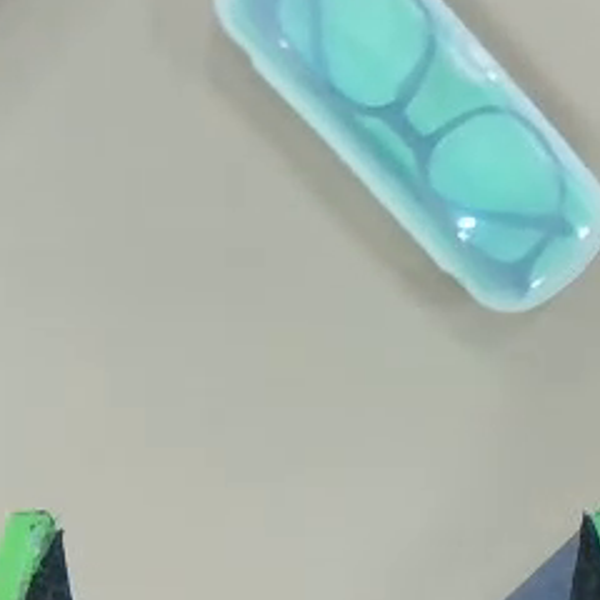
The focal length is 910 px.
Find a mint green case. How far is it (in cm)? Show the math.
Location: (331, 13)
Edges: (351, 163), (479, 44)
Size in the image = sqrt((479 - 351)^2 + (163 - 44)^2) = 175 px
Actual size ≈ 6.0 cm
Depth = focal length * actual size / size in the image = 910 * 6.0 / 175 = 31.2 cm
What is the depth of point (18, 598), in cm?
11.1
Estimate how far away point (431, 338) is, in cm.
34.6
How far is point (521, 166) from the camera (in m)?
0.306
